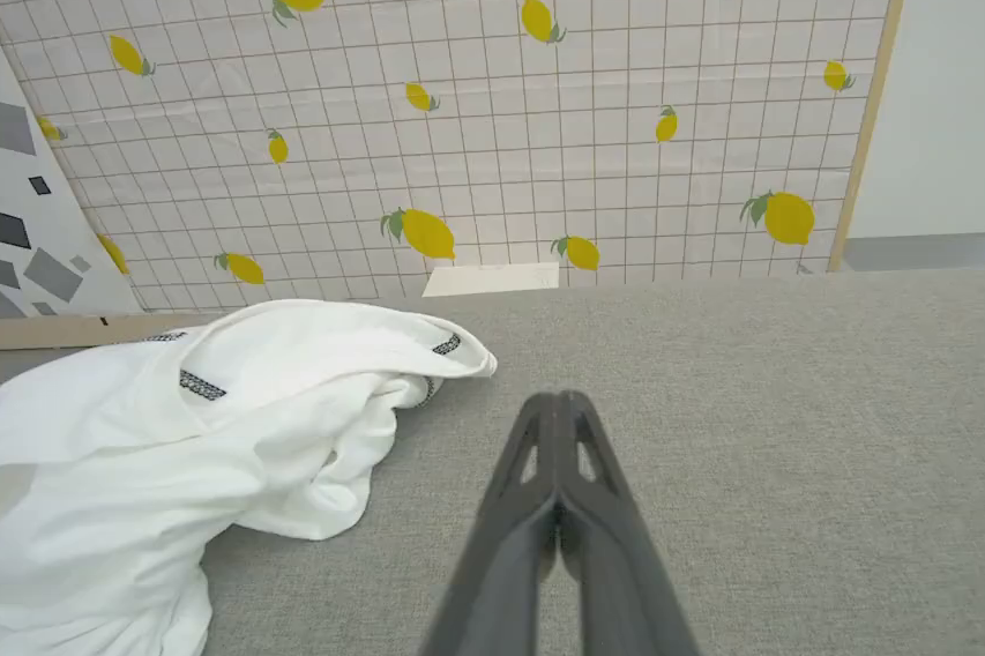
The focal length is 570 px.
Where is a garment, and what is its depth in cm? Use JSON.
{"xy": [148, 494], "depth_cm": 21.0}
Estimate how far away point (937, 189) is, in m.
1.048
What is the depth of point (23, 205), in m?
0.937
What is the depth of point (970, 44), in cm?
90.3
